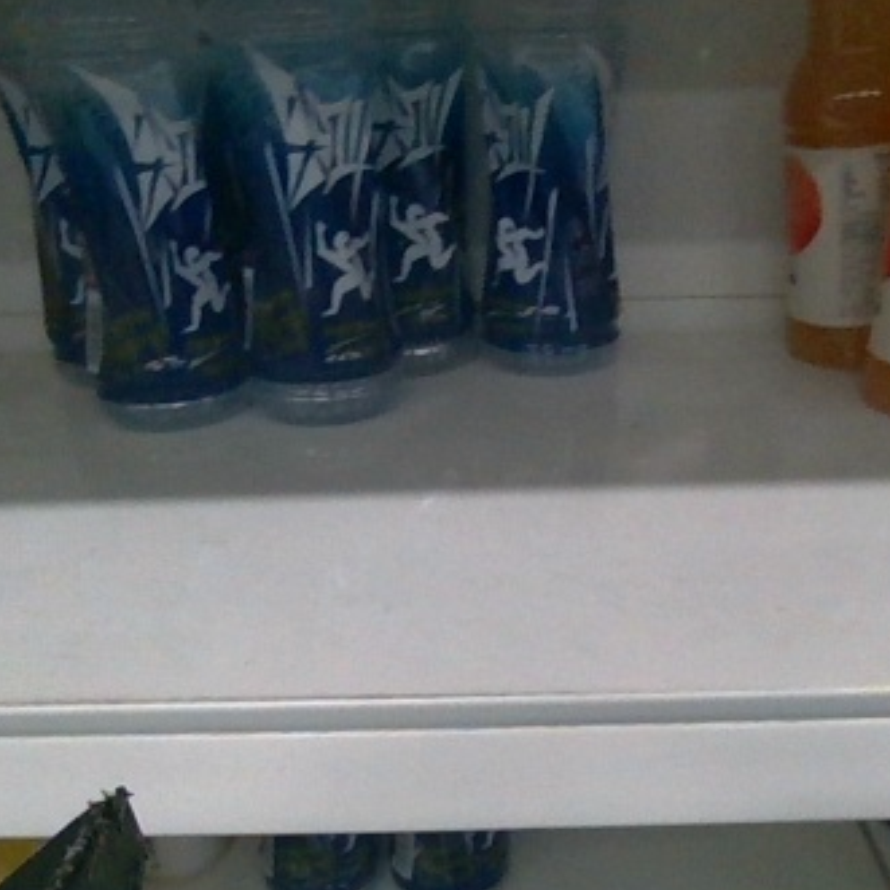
The gap from the gripper tips to the blue bottles at (310,186) is around 38 cm.
